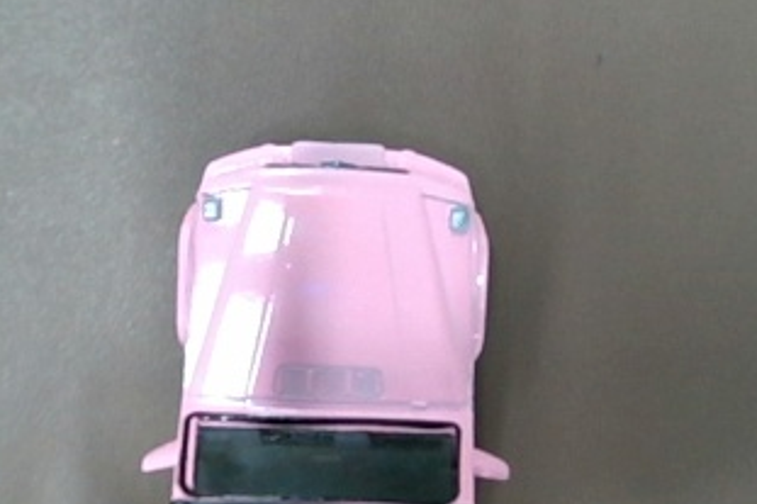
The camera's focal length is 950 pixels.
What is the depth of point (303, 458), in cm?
13.7
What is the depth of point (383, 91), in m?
0.183
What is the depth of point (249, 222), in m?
0.144
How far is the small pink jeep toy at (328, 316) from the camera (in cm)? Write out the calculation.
Real span ≈ 5.7 cm
Opposite edges: (324, 501), (333, 144)
Span in pixels = √((333 − 324)² + (501 − 144)²) = 357 px
Depth = focal length × real span ÷ span in pixels = 950 × 5.7 ÷ 357 = 15.2 cm
